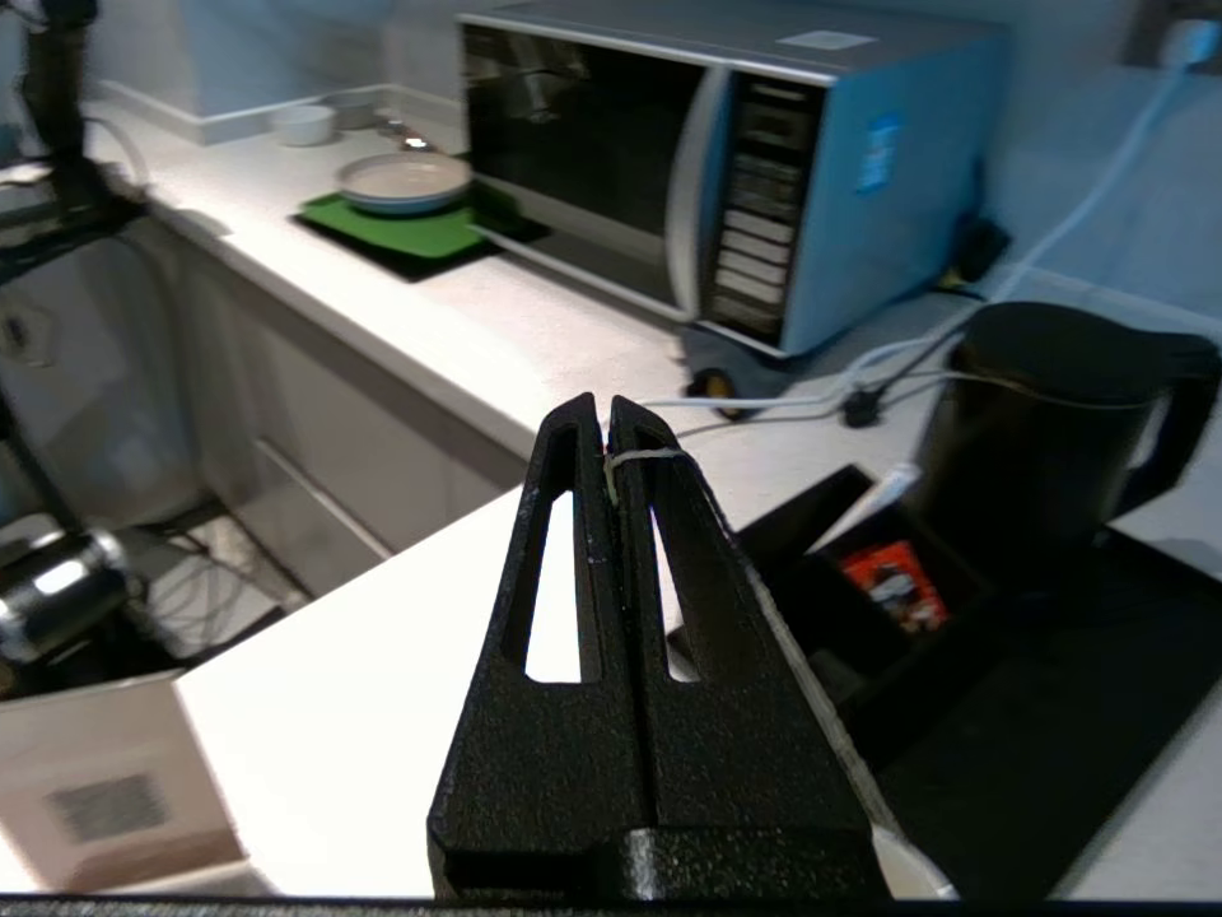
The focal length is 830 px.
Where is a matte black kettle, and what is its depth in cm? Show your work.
Position in the image: (1036, 424)
Edge pixels: (1013, 584), (1103, 318)
Size in pixels = √((1103 - 1013)² + (584 - 318)²) = 281 px
True size ≈ 17.6 cm
Distance = focal length × true size / size in pixels = 830 × 17.6 / 281 = 52.0 cm
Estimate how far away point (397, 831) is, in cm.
45.6
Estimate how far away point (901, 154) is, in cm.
76.5
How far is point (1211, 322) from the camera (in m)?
0.821
